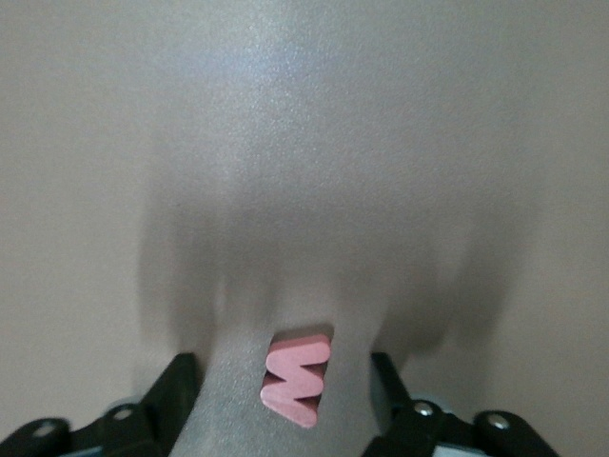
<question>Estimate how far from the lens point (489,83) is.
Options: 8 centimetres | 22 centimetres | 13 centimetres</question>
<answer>13 centimetres</answer>
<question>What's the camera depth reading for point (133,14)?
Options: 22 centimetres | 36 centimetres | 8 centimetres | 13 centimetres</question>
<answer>13 centimetres</answer>
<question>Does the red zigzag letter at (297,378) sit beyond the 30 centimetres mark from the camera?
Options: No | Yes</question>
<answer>No</answer>
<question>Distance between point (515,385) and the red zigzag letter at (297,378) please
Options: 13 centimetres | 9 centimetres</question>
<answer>9 centimetres</answer>
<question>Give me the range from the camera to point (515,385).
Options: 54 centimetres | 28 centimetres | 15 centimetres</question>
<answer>15 centimetres</answer>
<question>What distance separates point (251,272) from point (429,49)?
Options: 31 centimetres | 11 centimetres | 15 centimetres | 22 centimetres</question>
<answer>11 centimetres</answer>
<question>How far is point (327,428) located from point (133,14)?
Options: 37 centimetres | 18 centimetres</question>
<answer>18 centimetres</answer>
